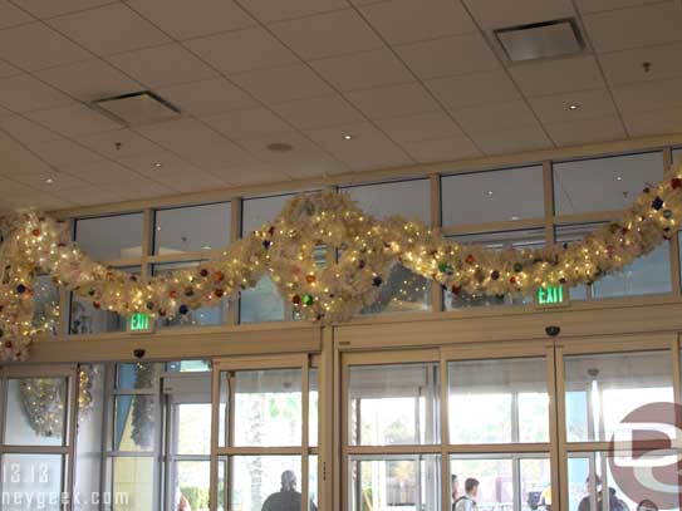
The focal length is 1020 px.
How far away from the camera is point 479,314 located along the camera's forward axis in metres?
8.24

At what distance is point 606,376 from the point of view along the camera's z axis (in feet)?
25.7

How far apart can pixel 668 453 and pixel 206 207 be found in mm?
4739

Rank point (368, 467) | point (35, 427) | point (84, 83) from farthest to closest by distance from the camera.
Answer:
1. point (35, 427)
2. point (368, 467)
3. point (84, 83)

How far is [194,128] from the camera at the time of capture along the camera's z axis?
772 centimetres

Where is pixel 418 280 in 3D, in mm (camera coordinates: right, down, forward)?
(661, 213, 8639)

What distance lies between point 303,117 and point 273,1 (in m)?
1.88

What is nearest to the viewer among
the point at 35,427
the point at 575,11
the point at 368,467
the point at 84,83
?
the point at 575,11

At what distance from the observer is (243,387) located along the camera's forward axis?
29.7 ft

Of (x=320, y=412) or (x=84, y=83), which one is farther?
(x=320, y=412)

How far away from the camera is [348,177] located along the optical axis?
8.97m

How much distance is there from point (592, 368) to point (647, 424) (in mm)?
588

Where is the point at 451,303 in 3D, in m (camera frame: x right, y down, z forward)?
(0.92, 0.40, 8.47)

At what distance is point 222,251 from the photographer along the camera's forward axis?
9.18 m

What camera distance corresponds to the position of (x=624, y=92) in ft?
22.9

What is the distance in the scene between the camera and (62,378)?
10.1 metres

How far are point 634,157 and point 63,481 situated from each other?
20.1 feet

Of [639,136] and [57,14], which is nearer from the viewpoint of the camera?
[57,14]

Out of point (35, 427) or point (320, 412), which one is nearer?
point (320, 412)

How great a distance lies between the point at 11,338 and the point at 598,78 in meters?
6.23

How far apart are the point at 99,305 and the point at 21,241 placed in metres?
1.14

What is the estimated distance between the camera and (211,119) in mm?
7541

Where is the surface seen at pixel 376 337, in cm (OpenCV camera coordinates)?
(30, 69, 856)
